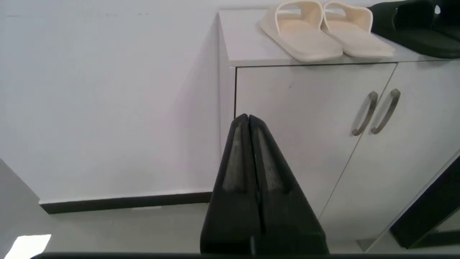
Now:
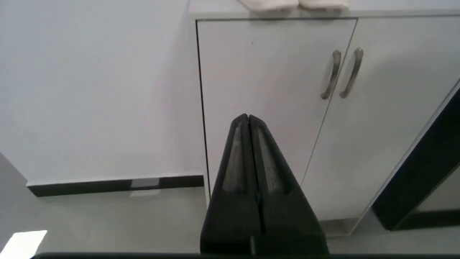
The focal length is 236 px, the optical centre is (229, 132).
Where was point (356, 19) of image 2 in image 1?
[396, 63]
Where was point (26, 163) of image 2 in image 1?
[39, 182]
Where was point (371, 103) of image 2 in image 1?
[401, 137]
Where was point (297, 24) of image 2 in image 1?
[338, 68]
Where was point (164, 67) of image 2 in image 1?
[183, 92]
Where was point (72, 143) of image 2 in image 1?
[86, 163]
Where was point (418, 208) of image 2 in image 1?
[436, 229]
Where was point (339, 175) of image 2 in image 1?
[361, 202]
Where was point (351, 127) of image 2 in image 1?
[379, 159]
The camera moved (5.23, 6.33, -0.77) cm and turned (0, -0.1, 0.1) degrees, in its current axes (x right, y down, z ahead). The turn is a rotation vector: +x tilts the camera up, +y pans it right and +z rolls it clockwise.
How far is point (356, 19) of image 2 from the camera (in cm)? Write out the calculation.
Same point in image 1: (396, 63)
Lens distortion: small
With the camera's turn undone = (396, 63) rotated by (0, 0.1, -0.1) degrees = (396, 63)
Parallax in y = 63 - 19 = 44 px
Pixels from centre = 63 - 132 = -69 px
Depth = (focal length * move down - pixels from centre * move ahead) / parallax = (236 * 6.33 - (-69) * (-0.77)) / 44 = (1493.88 - 53.13) / 44 = 1440.75 / 44 = 32.7 cm
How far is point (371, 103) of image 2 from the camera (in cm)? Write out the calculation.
Same point in image 1: (401, 137)
Lens distortion: small
With the camera's turn undone = (401, 137) rotated by (0, 0.1, -0.1) degrees = (402, 137)
Parallax in y = 137 - 103 = 34 px
Pixels from centre = 137 - 132 = 5 px
Depth = (focal length * move down - pixels from centre * move ahead) / parallax = (236 * 6.33 - 5 * (-0.77)) / 34 = (1493.88 - (-3.85)) / 34 = 1497.73 / 34 = 44.1 cm
